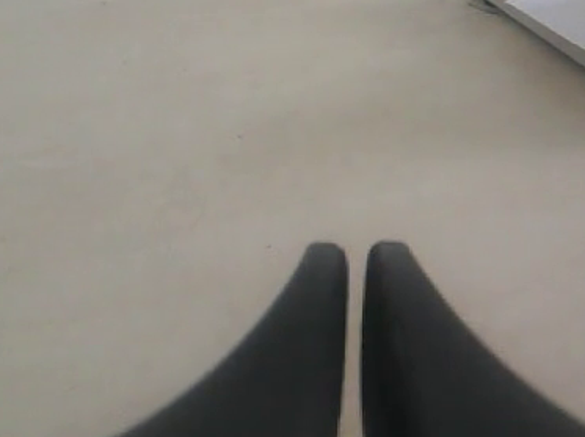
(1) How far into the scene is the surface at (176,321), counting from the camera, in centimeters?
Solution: ~35.5 cm
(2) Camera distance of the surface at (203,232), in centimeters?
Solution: ~39.8 cm
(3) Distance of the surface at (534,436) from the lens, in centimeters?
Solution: ~6.7 cm
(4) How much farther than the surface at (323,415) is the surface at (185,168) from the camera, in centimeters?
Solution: ~36.7 cm
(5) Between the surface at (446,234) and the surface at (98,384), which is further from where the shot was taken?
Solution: The surface at (446,234)
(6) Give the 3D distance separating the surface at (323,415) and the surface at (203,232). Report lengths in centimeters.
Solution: ~33.0 cm
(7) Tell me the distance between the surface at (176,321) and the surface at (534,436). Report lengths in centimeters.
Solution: ~29.9 cm
